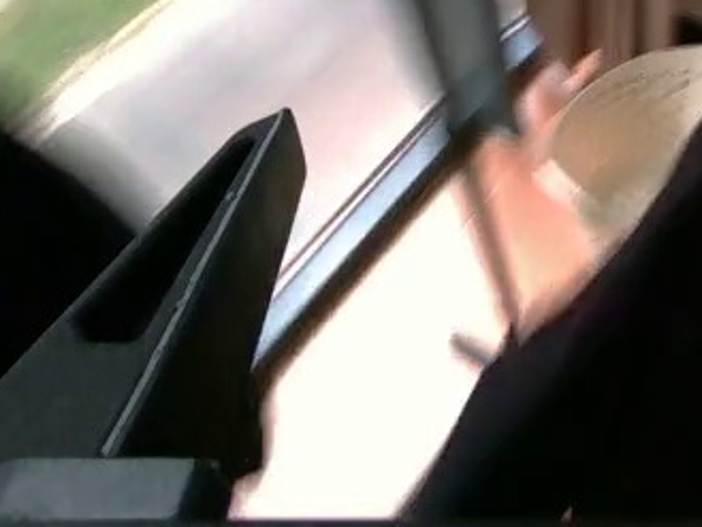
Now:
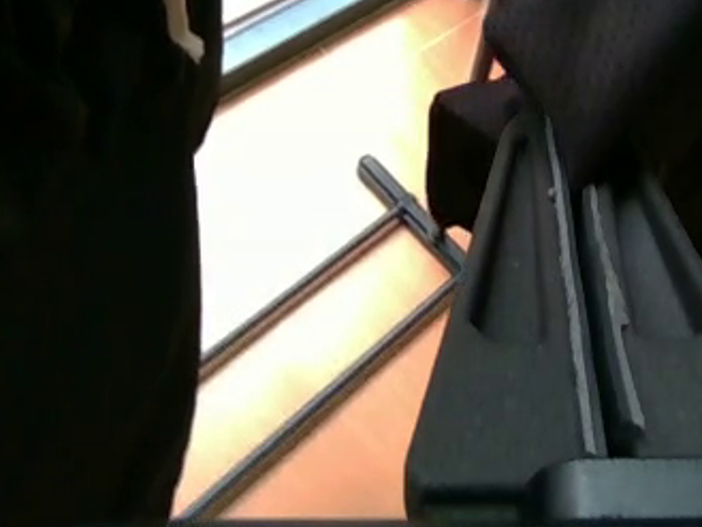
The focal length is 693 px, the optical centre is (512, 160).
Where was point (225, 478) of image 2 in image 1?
out of view
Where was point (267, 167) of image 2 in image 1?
[369, 359]
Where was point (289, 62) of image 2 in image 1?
[367, 252]
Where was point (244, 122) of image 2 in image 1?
[341, 321]
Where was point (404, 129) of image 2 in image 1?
[481, 285]
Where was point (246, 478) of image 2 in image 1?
out of view
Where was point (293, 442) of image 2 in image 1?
out of view
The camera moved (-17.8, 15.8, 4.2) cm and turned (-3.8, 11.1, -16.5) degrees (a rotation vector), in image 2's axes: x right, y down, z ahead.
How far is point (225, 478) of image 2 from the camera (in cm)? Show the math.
In image 1: out of view, so can't triangulate
Depth ≈ 95.2 cm
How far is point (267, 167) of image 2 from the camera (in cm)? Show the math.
In image 1: (369, 359)
Lens distortion: small
Corrected for the turn = (369, 359) rotated by (3.8, -11.1, 16.5) degrees = (178, 252)
Parallax in x = 178 − 267 = -89 px
Pixels from centre = 178 − 512 = -334 px
Depth = (focal length × move right − pixels from centre × move ahead) / parallax = (693 × (-17.8) − (-334) × 4.2) / (-89) = (-12335.4 − (-1402.8)) / (-89) = -10932.6 / (-89) = 122.8 cm
